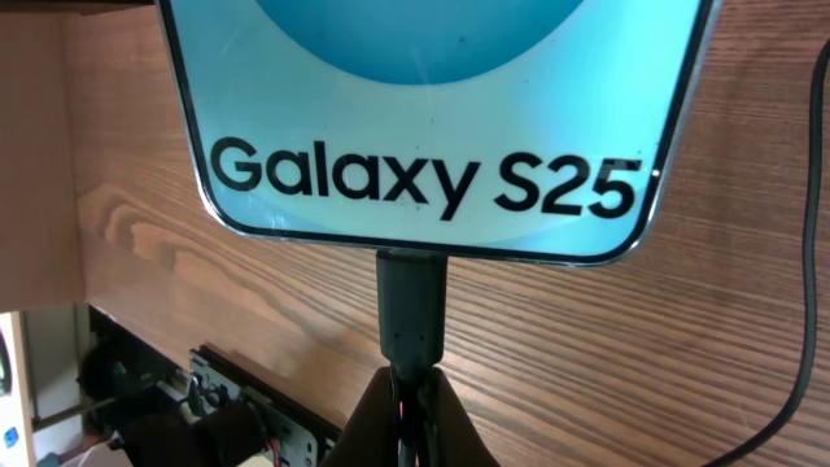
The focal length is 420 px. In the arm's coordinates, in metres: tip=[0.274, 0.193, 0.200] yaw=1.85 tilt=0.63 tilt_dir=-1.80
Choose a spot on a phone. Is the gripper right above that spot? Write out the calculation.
Phone: pixel (454, 127)
Where the gripper would land: (587, 249)
Error right in the picture ≈ 0.020 m (measured in the arm's xy plane; from this camera angle, the point appears left of the landing spot)
Error up in the picture ≈ 0.054 m
Picture right, in the arm's axes = (cos(yaw), sin(yaw)) = (cos(1.85), sin(1.85)) = (-0.276, 0.961)
Picture up, in the arm's axes = (-sin(yaw), cos(yaw)) = (-0.961, -0.276)
Move = error right × picture right + error up × picture up = 0.020 × (-0.276, 0.961) + 0.054 × (-0.961, -0.276) = (-0.057, 0.004) m
New position = tip + move = (0.274, 0.193) + (-0.057, 0.004) = (0.217, 0.197) m
Length of the move = √((-0.057)² + 0.004²) = 0.057 m
Lined up (within 0.02 m)? 0.057 ≥ 0.02, so no
